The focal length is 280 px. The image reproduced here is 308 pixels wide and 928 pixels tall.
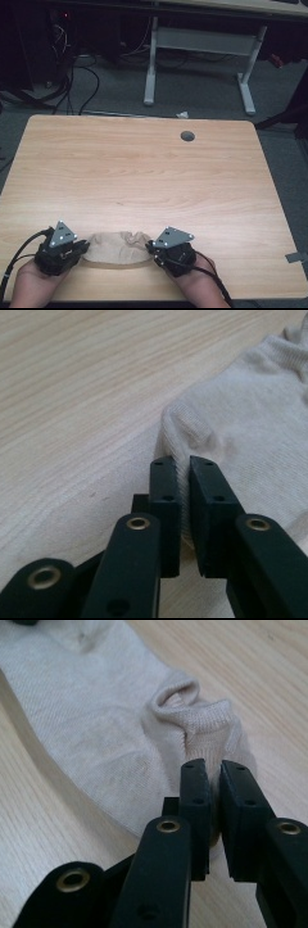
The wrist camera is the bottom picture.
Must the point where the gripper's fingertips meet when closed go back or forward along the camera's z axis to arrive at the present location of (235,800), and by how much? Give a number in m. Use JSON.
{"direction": "back", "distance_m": 0.035}

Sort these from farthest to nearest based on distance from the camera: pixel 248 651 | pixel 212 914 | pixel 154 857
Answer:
pixel 248 651, pixel 212 914, pixel 154 857

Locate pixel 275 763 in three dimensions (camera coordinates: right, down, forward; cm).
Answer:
(6.5, -0.6, 14.2)

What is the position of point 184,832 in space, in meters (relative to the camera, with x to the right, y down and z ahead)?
(0.008, 0.014, 0.069)

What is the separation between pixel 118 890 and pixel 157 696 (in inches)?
3.70

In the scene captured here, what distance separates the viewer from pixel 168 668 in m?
0.165

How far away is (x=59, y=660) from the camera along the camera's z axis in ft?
0.553

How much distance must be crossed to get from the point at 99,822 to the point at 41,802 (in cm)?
3.0

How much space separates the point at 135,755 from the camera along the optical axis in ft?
0.401

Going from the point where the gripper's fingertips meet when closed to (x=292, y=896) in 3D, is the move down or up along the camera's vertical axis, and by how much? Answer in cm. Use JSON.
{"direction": "down", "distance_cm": 1.6}

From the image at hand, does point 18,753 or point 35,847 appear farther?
point 18,753

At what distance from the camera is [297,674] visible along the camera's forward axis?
0.174 metres

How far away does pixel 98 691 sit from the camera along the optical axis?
0.156m

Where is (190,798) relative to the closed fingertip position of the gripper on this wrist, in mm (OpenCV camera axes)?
(-13, -1, -32)

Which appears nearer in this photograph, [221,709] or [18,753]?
[221,709]

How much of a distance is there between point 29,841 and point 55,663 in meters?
0.100

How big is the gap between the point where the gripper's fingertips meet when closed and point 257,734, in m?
0.062

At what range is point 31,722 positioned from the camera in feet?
0.463

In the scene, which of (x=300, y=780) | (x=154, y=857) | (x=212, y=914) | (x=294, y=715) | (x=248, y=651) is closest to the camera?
(x=154, y=857)

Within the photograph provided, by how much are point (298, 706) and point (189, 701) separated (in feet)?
0.233

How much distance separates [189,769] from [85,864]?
4.6cm

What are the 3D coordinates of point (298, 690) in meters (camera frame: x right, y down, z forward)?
(0.092, -0.054, 0.168)

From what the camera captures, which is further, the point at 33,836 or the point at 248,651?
the point at 248,651

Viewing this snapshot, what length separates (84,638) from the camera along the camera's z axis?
17.7 cm

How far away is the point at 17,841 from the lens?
0.129 metres

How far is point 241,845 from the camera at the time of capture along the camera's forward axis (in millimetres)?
74

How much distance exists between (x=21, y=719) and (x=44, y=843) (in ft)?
0.243
